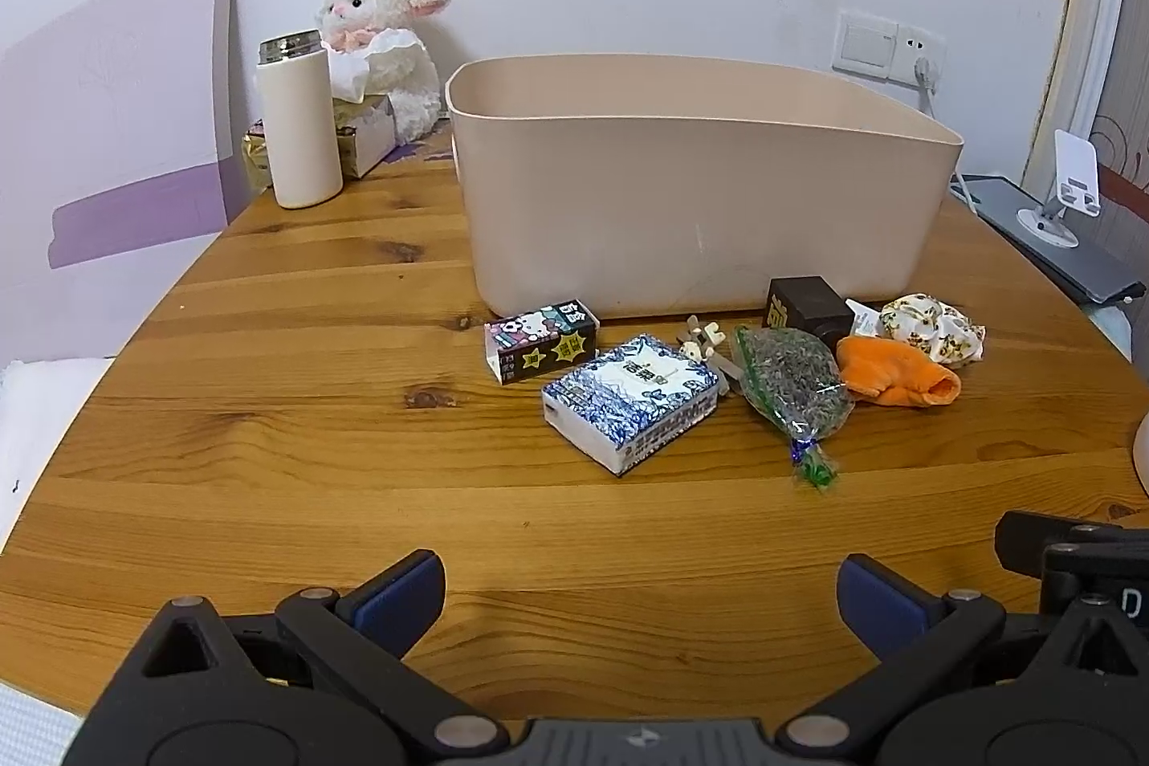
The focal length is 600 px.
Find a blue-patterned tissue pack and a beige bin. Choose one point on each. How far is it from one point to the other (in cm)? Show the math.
Blue-patterned tissue pack: pixel (622, 405), depth: about 23.9 cm
Beige bin: pixel (626, 184), depth: about 25.5 cm
Difference in the image plane: about 10.0 cm
Depth difference = 25.5 - 23.9 = 1.6 cm
Distance = sqrt(difference in the image plane^2 + depth difference^2) = sqrt(10.0^2 + 1.6^2) = 10.1 cm
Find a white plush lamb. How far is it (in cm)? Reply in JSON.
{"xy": [372, 3], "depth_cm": 46.7}
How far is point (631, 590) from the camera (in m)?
0.202
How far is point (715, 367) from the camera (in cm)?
28.0
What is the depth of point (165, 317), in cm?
30.8
